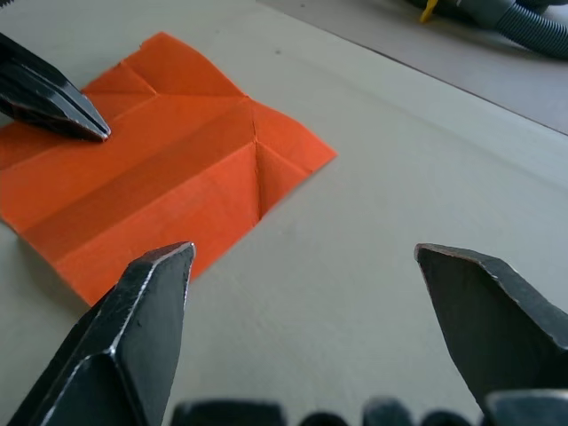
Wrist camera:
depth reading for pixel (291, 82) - 214 millimetres
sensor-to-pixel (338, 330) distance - 124 millimetres
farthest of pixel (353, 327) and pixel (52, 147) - pixel (52, 147)
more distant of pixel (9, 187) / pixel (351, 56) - pixel (351, 56)
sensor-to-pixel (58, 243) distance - 140 millimetres
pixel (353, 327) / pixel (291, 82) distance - 152 millimetres
